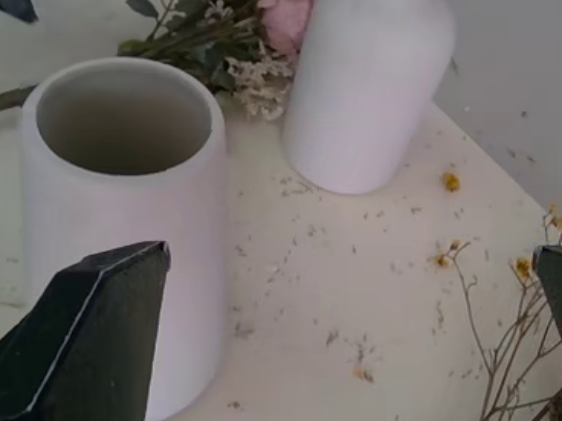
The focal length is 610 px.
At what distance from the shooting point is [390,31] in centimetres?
29.3

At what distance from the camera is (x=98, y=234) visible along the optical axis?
187 mm

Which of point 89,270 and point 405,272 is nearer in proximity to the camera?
point 89,270

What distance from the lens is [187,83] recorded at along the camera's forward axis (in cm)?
20.8

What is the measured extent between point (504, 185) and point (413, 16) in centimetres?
16.9

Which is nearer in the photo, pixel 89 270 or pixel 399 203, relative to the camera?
pixel 89 270

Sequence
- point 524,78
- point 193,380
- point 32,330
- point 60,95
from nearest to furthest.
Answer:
point 32,330, point 60,95, point 193,380, point 524,78

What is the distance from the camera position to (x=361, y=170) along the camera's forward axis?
36.1 centimetres

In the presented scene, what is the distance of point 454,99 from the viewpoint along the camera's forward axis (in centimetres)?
46.3

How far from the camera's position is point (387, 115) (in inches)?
12.91

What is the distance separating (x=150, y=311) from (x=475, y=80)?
0.447 m

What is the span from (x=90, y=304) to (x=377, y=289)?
27.8 centimetres

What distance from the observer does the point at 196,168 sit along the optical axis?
182mm

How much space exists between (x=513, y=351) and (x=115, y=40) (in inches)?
12.82

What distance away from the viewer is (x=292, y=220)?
355mm

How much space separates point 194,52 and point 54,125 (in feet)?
0.660

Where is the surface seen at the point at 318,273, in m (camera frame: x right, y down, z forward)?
(0.021, 0.035, 0.335)

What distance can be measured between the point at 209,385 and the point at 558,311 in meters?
0.213

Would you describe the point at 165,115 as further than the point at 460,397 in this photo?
No

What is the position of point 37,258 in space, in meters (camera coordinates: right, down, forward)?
(-0.085, 0.017, 0.214)

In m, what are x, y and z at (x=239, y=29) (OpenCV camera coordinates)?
(-0.026, -0.113, 0.375)

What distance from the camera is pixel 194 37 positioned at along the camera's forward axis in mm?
377

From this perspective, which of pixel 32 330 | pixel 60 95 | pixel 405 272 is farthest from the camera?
pixel 405 272
